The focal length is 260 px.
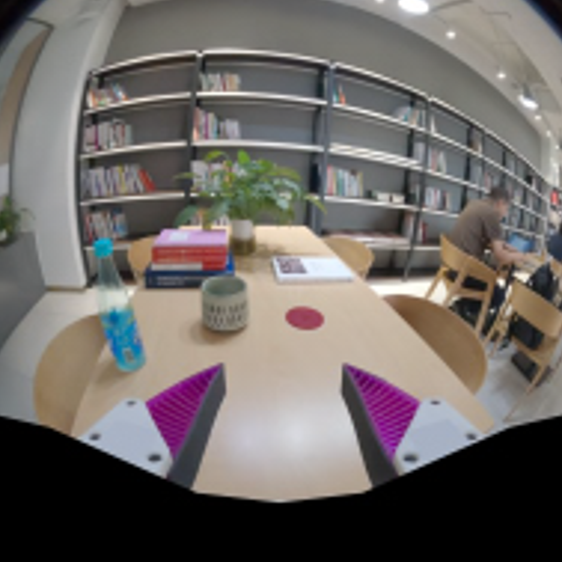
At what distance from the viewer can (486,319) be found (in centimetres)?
171.9

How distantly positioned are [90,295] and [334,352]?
2.329 metres

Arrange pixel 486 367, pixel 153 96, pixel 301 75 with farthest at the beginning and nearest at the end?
pixel 301 75, pixel 153 96, pixel 486 367

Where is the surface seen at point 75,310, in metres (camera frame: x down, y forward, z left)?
(0.283, 1.674, 1.742)

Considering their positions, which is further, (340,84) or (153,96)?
(340,84)

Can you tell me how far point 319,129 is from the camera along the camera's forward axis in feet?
6.670

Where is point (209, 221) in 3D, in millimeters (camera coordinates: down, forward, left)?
(-180, 761, 219)

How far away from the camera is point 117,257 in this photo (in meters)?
2.236

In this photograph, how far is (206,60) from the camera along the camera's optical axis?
1517 mm

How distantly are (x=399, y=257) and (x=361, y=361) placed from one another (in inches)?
105.09

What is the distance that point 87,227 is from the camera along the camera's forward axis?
1.886 m

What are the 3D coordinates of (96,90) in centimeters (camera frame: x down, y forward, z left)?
(-163.7, 130.7, 163.6)

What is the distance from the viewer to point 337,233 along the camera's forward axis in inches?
92.58

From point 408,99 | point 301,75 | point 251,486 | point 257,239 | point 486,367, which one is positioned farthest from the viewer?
point 408,99

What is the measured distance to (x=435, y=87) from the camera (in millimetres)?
1948

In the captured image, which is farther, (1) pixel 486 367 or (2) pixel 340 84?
(2) pixel 340 84

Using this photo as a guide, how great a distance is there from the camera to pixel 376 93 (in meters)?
1.934

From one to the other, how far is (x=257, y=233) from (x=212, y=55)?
63.31 inches

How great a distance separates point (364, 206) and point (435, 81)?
6.359 ft

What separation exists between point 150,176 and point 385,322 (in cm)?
214.9

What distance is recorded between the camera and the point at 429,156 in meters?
2.093

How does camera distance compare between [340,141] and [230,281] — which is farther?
[340,141]

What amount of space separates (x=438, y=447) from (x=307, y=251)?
3.224ft
